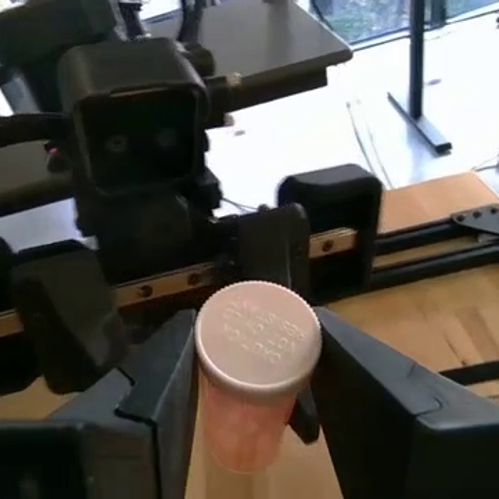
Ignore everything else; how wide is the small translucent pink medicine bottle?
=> 21 mm.
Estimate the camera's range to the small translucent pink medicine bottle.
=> 93 mm.
